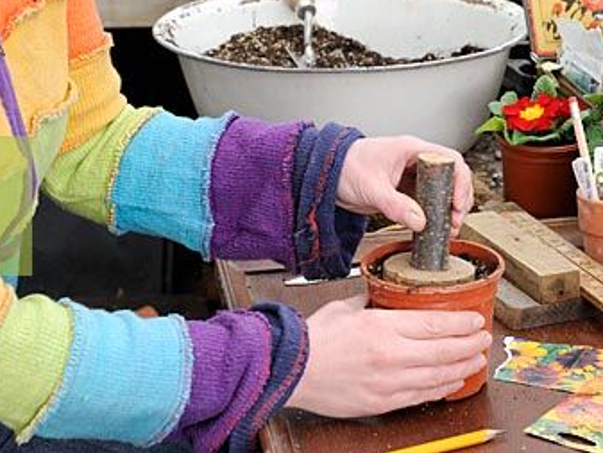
**Question:** how wide the terracotta pot seen at (439, 294) is? A rough figure will do.
**Answer:** Roughly 0.1 m

**Question:** The terracotta pot seen at (439, 294) — depth? A rough figure will do.
**Answer:** Roughly 1.7 m

